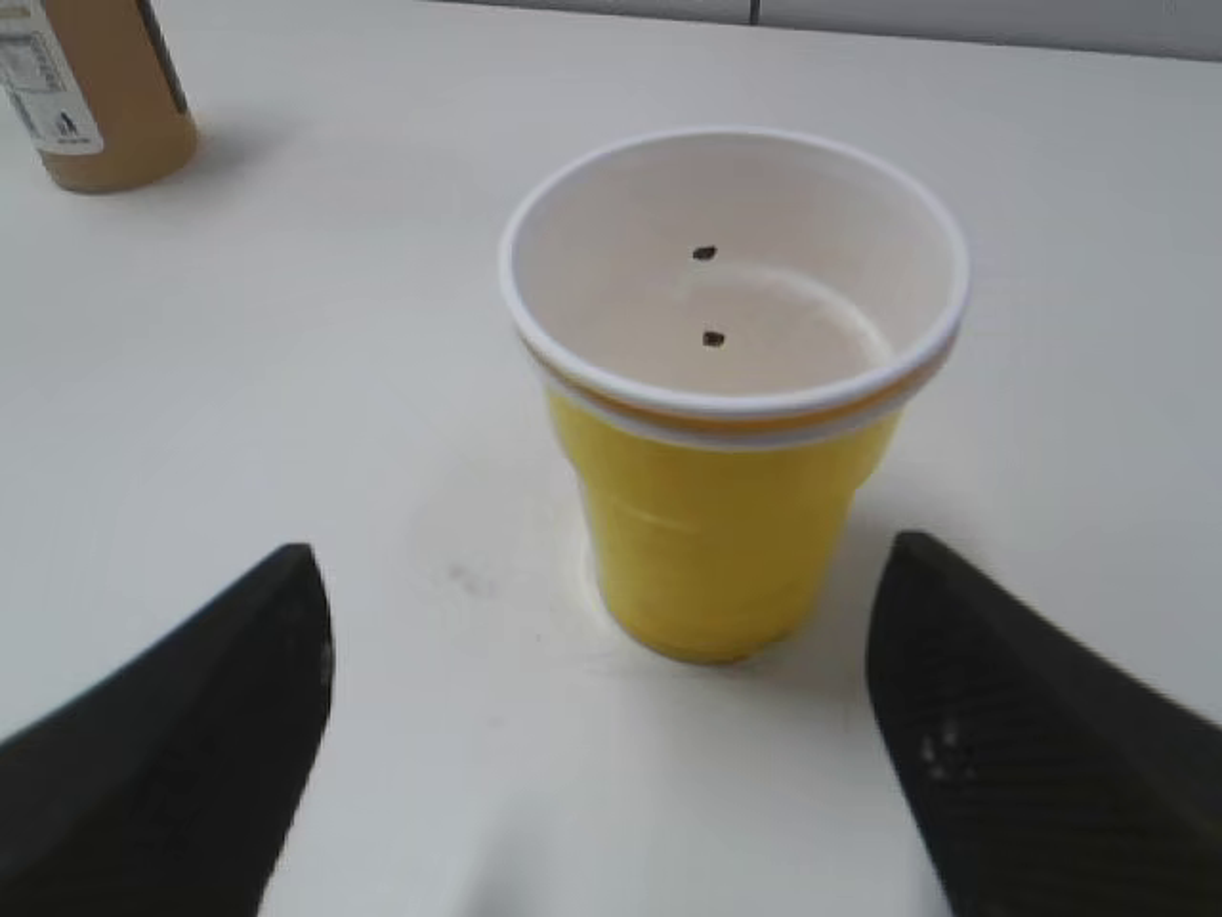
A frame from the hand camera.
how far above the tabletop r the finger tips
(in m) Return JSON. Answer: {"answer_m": 0.064}
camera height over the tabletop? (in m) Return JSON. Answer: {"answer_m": 0.169}
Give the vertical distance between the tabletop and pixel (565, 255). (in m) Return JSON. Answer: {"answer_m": 0.074}
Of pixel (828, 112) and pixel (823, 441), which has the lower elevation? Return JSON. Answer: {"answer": "pixel (828, 112)"}
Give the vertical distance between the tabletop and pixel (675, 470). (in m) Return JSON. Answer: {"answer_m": 0.067}
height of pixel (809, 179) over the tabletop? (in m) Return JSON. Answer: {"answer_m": 0.078}
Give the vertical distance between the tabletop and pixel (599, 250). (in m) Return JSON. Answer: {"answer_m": 0.070}
